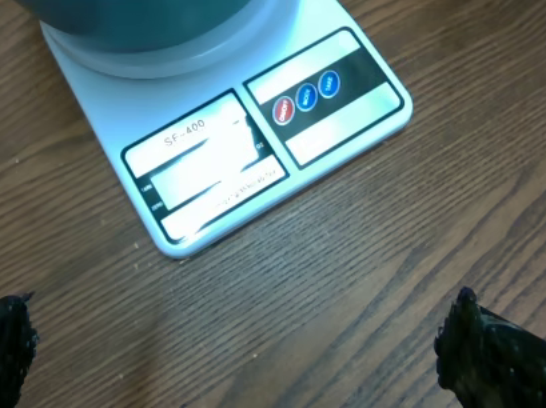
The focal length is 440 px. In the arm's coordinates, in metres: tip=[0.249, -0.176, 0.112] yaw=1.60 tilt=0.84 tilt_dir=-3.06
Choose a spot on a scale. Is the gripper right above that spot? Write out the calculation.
Scale: pixel (230, 115)
Going straight down, the gripper lands at: (256, 333)
Offset right in the picture ≈ -0.013 m
Offset up in the picture ≈ 0.105 m
Picture right, in the arm's axes = (cos(yaw), sin(yaw)) = (cos(1.60), sin(1.60)) = (-0.029, 1.000)
Picture up, in the arm's axes = (-sin(yaw), cos(yaw)) = (-1.000, -0.029)
Move = offset right × picture right + offset up × picture up = -0.013 × (-0.029, 1.000) + 0.105 × (-1.000, -0.029) = (-0.105, -0.016) m
New position = tip + move = (0.249, -0.176) + (-0.105, -0.016) = (0.144, -0.192) m
Distance to move = √((-0.105)² + (-0.016)²) = 0.106 m
Lined up (within 0.02 m)? 0.106 ≥ 0.02, so no
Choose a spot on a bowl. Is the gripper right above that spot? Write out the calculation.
Bowl: pixel (150, 15)
Going straight down, the gripper lands at: (256, 333)
Offset right in the picture ≈ -0.040 m
Offset up in the picture ≈ 0.115 m
Picture right, in the arm's axes = (cos(yaw), sin(yaw)) = (cos(1.60), sin(1.60)) = (-0.029, 1.000)
Picture up, in the arm's axes = (-sin(yaw), cos(yaw)) = (-1.000, -0.029)
Move = offset right × picture right + offset up × picture up = -0.040 × (-0.029, 1.000) + 0.115 × (-1.000, -0.029) = (-0.114, -0.043) m
New position = tip + move = (0.249, -0.176) + (-0.114, -0.043) = (0.135, -0.219) m
Distance to move = √((-0.114)² + (-0.043)²) = 0.122 m
Lined up (within 0.02 m)? 0.122 ≥ 0.02, so no
